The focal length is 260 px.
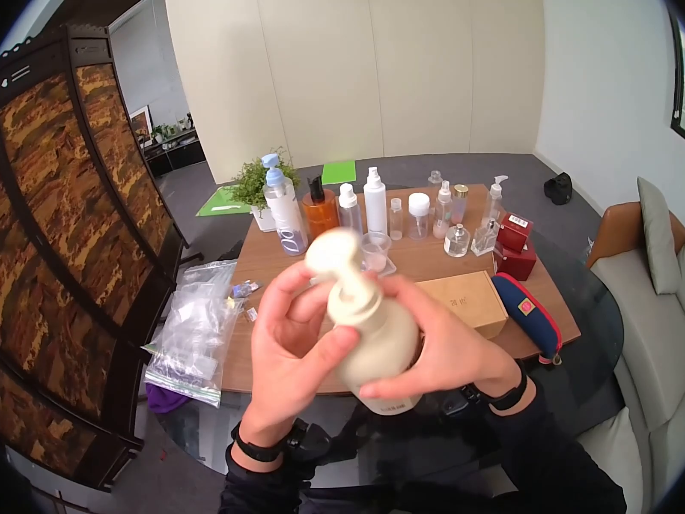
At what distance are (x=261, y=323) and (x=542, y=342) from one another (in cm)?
45.6

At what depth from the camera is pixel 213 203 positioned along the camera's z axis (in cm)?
210.1

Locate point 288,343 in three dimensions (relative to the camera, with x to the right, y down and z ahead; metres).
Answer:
(-0.041, 0.065, 0.188)

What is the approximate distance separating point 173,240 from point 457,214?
1.685m

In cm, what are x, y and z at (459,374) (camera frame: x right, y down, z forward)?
(9.1, 9.3, 17.6)

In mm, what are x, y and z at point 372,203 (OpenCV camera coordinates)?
(63, -112, 542)

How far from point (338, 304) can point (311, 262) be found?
3.6 cm

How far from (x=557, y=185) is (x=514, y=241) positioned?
1.807m

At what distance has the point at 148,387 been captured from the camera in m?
0.377

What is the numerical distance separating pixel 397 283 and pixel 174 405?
1.611ft

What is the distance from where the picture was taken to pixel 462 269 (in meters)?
0.516

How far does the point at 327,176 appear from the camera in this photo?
7.465ft

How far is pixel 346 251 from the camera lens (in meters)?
0.134

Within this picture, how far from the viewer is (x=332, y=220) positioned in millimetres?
549

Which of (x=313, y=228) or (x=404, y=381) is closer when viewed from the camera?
(x=404, y=381)

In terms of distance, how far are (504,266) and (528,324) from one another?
5.14 inches

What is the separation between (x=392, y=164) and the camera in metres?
2.300

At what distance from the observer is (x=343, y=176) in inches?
91.28

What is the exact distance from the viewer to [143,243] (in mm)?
1159
